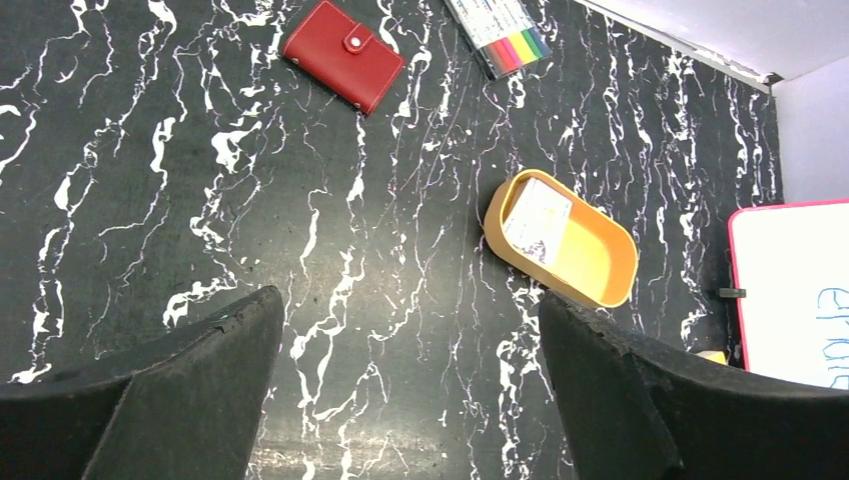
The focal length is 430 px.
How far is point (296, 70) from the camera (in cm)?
43.4
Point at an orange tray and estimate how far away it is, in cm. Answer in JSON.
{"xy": [591, 274], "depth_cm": 52.5}
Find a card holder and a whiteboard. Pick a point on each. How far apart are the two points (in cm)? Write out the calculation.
Card holder: pixel (331, 47), depth ≈ 43.1 cm
Whiteboard: pixel (788, 237), depth ≈ 58.2 cm
Gap in the image plane ≈ 62.1 cm
Depth gap = 58.2 - 43.1 = 15.1 cm
Straight-line distance = √(gap in the image plane² + depth gap²) = √(62.1² + 15.1²) = 63.9 cm
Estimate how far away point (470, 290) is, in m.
0.465
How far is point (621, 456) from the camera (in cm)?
8.9
